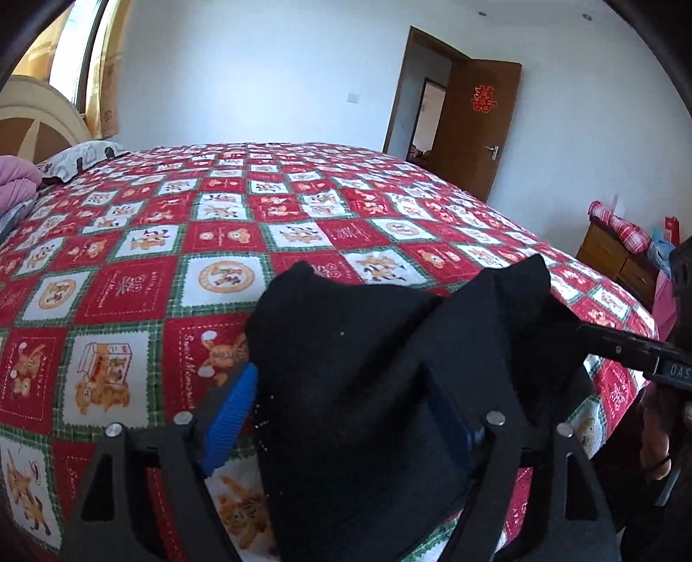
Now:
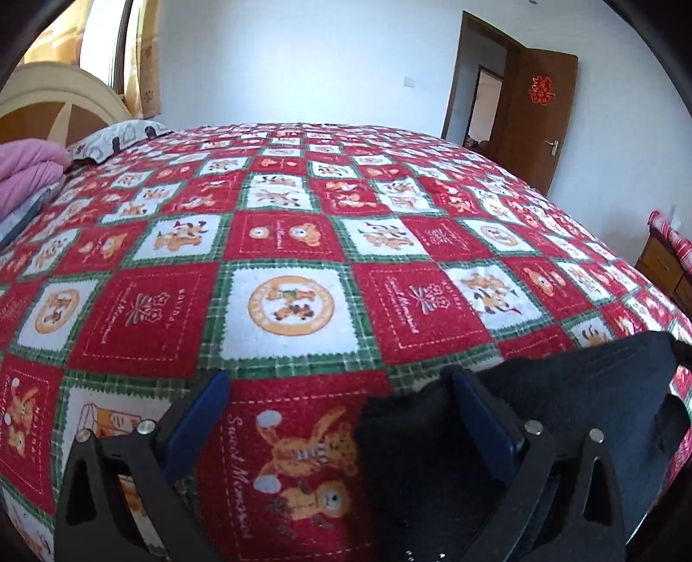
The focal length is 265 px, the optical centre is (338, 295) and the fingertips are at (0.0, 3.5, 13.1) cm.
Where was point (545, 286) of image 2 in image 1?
[436, 261]
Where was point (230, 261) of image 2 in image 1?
[186, 254]
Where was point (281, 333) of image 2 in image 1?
[219, 291]
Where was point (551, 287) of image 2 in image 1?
[443, 262]
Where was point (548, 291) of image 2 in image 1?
[438, 265]
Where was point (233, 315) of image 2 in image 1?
[189, 284]
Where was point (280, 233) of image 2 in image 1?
[221, 235]
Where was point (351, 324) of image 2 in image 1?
[264, 287]
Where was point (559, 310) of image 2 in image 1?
[446, 277]
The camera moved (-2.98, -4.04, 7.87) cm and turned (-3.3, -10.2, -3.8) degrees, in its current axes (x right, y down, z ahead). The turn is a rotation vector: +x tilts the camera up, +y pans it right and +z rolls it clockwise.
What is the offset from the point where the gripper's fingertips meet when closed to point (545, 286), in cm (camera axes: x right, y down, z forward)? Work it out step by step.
Same point in image 1: (436, 261)
Lens distortion: too large to triangulate
Depth by eye ≈ 21.0 cm
Right of the camera ≈ 21.3 cm
Down from the camera ≈ -0.9 cm
Offset = (right, down, depth) - fingertips = (21.3, -0.9, 21.0) - (0.0, 3.5, 13.1) = (21.3, -4.4, 7.9) cm
Is that point where the fingertips would close? no
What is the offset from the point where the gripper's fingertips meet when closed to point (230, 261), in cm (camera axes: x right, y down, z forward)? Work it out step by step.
Same point in image 1: (186, 254)
Lens distortion: too large to triangulate
Depth by eye ≈ 17.8 cm
Right of the camera ≈ -7.7 cm
Down from the camera ≈ -2.4 cm
Offset = (right, down, depth) - fingertips = (-7.7, -2.4, 17.8) - (0.0, 3.5, 13.1) = (-7.7, -5.9, 4.7) cm
Is that point where the fingertips would close? no
